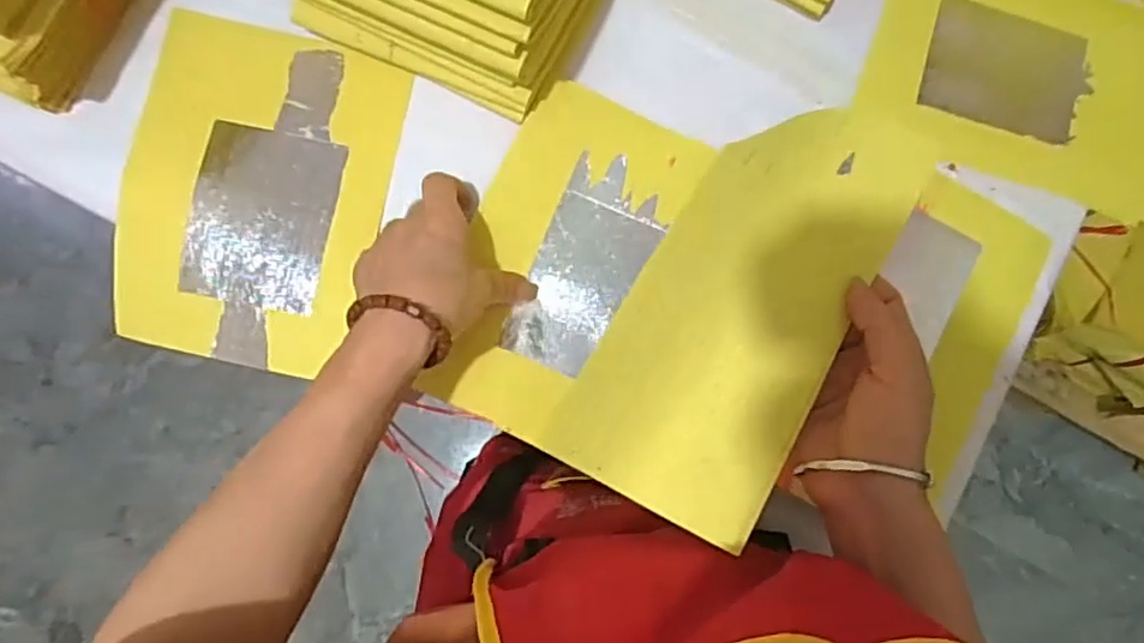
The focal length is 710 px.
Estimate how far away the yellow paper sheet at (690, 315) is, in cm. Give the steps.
Endpoints: (845, 111), (644, 507)
True span ≈ 25.1 cm
Apparent span = √((845 - 644)² + (507 - 111)²) = 444 px
Distance = focal length · true span / apparent span = 710 · 25.1 / 444 = 40.1 cm
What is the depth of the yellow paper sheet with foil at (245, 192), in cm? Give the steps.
Endpoints: (287, 32), (212, 357)
True span ≈ 21.8 cm
Apparent span = √((287 - 212)² + (357 - 32)²) = 334 px
Distance = focal length · true span / apparent span = 710 · 21.8 / 334 = 46.3 cm
